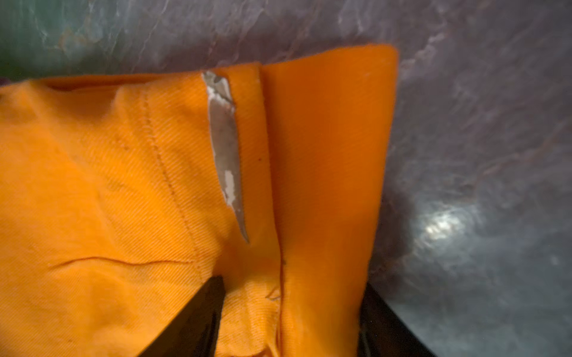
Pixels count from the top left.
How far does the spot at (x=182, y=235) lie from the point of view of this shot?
Looks like 0.086 m.

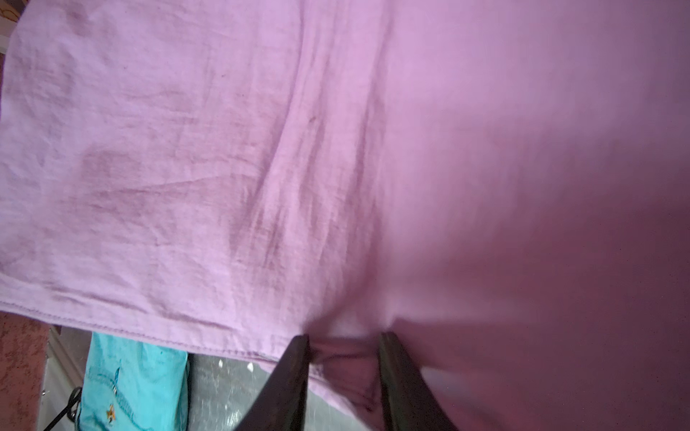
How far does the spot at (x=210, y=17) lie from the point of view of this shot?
Looks like 0.111 m.

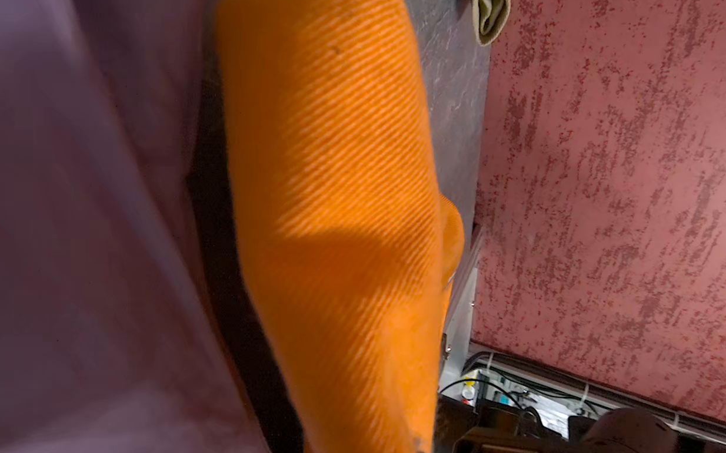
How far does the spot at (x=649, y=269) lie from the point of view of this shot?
Looks like 0.552 m.

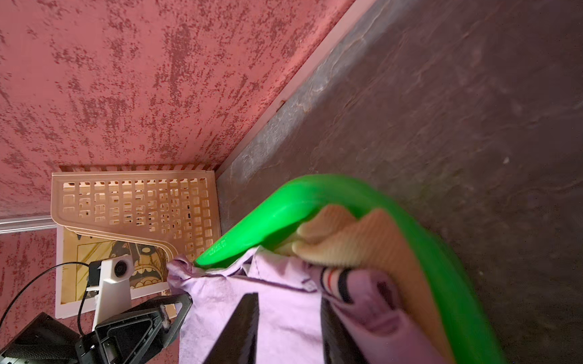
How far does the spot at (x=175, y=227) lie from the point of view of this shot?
Looks like 0.478 m.

